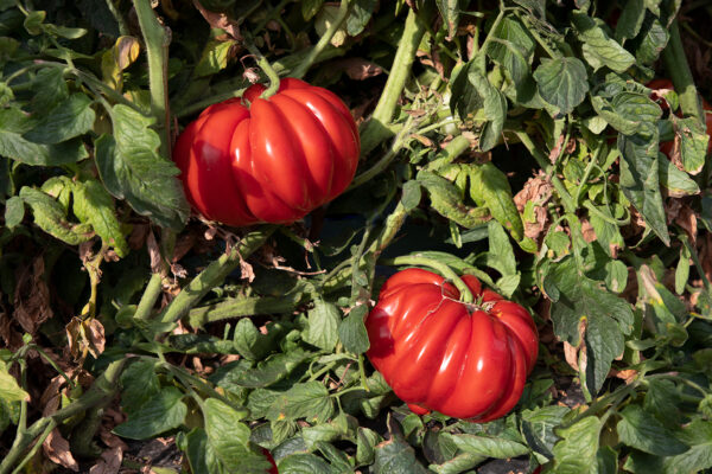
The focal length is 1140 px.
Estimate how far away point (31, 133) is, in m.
0.554
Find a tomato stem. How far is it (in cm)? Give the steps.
Position in the image: (214, 275)
Edges: (160, 322), (275, 225)
Span in pixels = sqrt((275 - 160)**2 + (322 - 225)**2) = 150 px
Real span ~ 8.8 cm
Depth = focal length * real span / span in pixels = 1140 * 8.8 / 150 = 66.9 cm
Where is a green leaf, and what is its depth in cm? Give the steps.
Position in the image: (593, 315)
Edges: (564, 258), (606, 376)
Span in pixels = sqrt((606 - 564)**2 + (376 - 258)**2) = 125 px
Real span ~ 7.1 cm
Depth = focal length * real span / span in pixels = 1140 * 7.1 / 125 = 64.8 cm
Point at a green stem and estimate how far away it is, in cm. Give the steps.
Position in the image: (394, 84)
Edges: (366, 154), (419, 17)
Span in pixels = sqrt((419 - 366)**2 + (154 - 17)**2) = 147 px
Real span ~ 8.9 cm
Depth = focal length * real span / span in pixels = 1140 * 8.9 / 147 = 69.0 cm
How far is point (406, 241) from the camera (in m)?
0.786
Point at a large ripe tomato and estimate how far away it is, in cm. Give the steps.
Position in the image: (268, 154)
Edges: (183, 178), (356, 130)
Span in pixels = sqrt((356 - 183)**2 + (178 - 130)**2) = 180 px
Real span ~ 9.7 cm
Depth = focal length * real span / span in pixels = 1140 * 9.7 / 180 = 61.4 cm
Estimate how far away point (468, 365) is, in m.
0.639
